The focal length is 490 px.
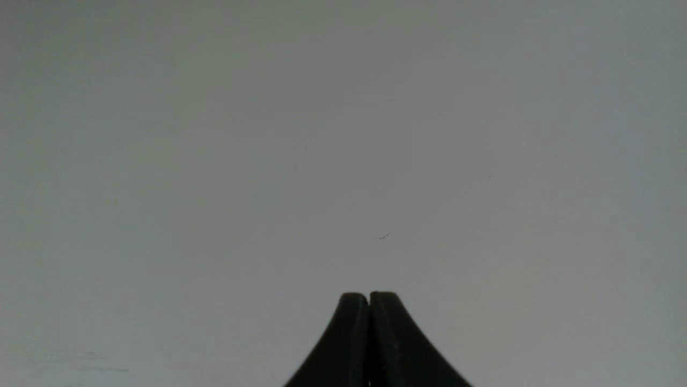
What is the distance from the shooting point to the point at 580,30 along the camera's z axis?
0.396 m

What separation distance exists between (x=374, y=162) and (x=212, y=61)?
15.9cm

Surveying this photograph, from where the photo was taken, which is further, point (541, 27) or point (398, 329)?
point (541, 27)

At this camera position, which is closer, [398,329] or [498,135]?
[398,329]

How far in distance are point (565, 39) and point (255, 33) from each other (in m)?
0.253

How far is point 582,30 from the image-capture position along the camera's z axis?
1.300 feet

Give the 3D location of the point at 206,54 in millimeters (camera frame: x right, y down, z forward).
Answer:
(-122, -123, 407)

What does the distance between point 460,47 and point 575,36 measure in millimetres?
93

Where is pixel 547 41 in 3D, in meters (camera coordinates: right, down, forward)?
(0.157, -0.130, 0.397)

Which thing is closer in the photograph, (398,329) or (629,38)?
(398,329)

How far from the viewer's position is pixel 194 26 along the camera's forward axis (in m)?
0.407

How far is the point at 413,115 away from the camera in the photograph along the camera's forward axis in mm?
396

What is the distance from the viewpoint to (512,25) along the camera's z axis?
0.398m

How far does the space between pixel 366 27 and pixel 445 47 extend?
2.64 inches

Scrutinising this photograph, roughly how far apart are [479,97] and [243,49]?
198 mm

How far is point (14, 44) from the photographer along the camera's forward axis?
409 mm

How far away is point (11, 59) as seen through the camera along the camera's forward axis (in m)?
0.407

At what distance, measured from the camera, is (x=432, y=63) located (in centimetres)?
39.9

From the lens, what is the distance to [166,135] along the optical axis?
0.405 metres

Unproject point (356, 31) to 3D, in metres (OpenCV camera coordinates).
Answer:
(0.002, -0.140, 0.402)

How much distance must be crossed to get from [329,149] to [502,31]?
0.170 meters
